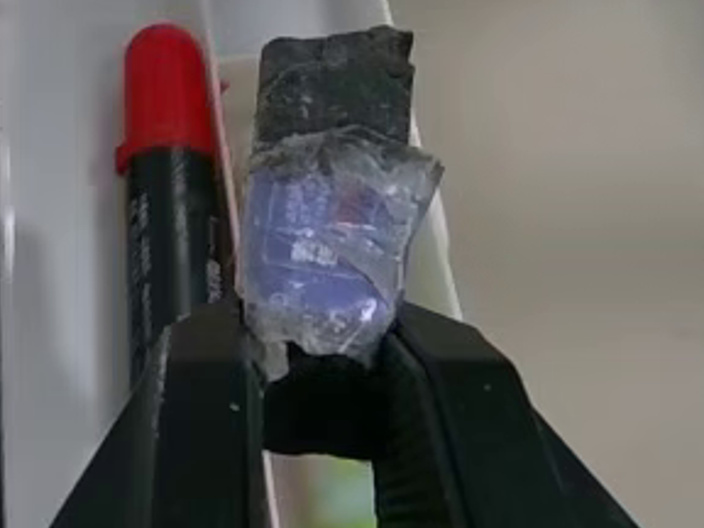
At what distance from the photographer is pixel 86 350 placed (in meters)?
0.172

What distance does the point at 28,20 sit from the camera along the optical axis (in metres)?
0.194

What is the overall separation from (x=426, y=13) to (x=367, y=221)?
0.127m

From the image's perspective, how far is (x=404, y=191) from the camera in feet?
0.317

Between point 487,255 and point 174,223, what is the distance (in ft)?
0.198

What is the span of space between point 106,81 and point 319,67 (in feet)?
0.333

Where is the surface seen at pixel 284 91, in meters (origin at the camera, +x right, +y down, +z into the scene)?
(-0.007, -0.018, 0.102)

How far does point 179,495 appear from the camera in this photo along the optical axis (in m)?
0.065

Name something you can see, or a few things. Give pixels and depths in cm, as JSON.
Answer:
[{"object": "small bluish-grey stub", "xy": [323, 250], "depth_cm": 9.2}, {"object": "red marker", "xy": [169, 206], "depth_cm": 17.7}]

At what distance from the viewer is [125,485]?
0.221ft

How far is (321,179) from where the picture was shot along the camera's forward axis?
0.310 ft

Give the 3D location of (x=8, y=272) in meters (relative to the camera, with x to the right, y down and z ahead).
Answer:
(-0.065, 0.002, 0.175)

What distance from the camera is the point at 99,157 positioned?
0.612ft

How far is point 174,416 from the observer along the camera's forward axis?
7.2 cm
